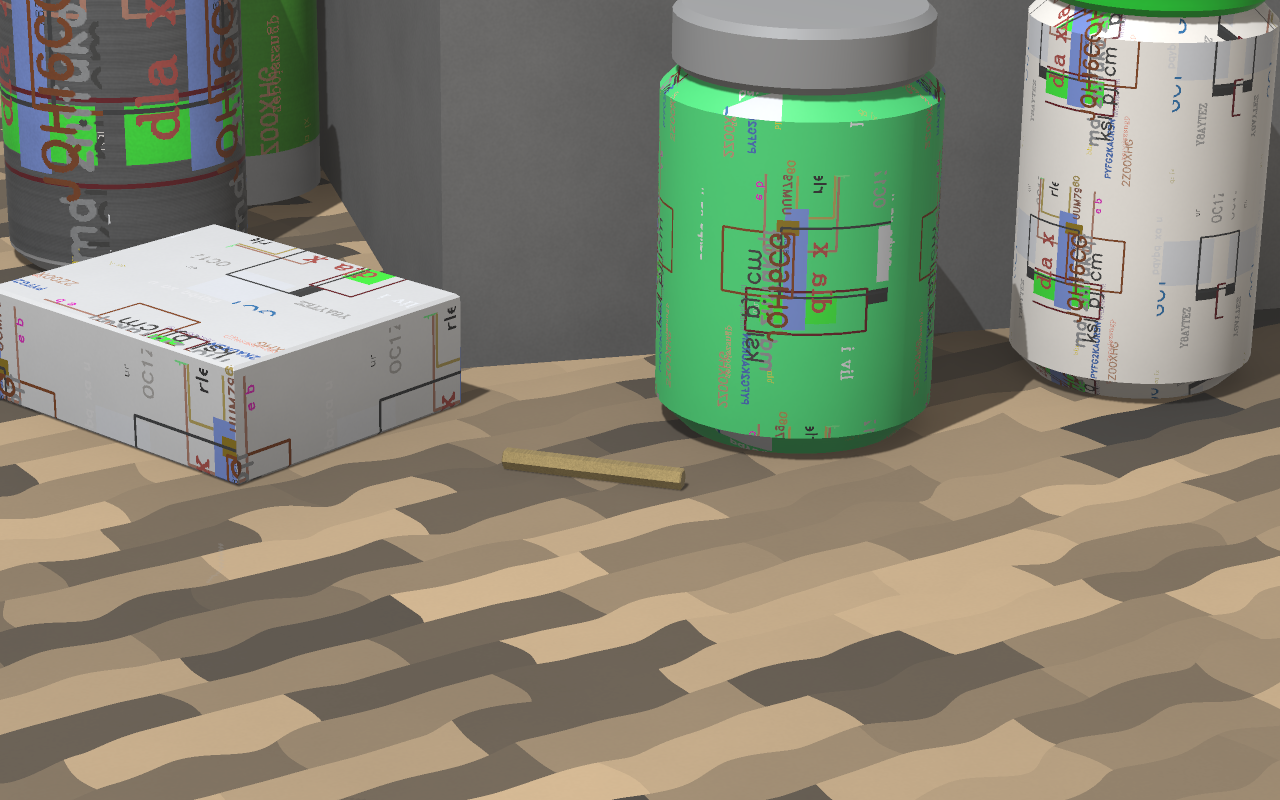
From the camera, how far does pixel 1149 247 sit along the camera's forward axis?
70.7 centimetres

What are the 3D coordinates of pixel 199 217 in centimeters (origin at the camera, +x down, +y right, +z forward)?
(-5.0, -12.0, 80.6)

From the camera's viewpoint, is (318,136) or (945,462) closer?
(945,462)

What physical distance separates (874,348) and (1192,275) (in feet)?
0.287

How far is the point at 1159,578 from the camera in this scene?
62.2 cm

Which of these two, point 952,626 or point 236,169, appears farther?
point 236,169

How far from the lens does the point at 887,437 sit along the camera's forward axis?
0.698 metres

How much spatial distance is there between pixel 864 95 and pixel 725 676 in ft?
0.501

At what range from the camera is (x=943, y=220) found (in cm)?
76.2

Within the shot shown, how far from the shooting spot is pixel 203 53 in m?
0.793

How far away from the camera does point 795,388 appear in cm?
67.6

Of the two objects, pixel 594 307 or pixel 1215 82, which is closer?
pixel 1215 82

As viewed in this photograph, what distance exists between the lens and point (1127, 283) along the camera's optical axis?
0.711 meters

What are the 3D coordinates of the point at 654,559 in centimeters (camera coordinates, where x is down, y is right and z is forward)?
(3.4, 0.3, 62.8)

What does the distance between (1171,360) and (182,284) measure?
0.785 ft

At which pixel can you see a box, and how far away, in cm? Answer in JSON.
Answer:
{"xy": [228, 350], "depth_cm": 66.5}

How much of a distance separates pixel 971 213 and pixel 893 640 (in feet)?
0.657

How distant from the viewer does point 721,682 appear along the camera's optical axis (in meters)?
0.572
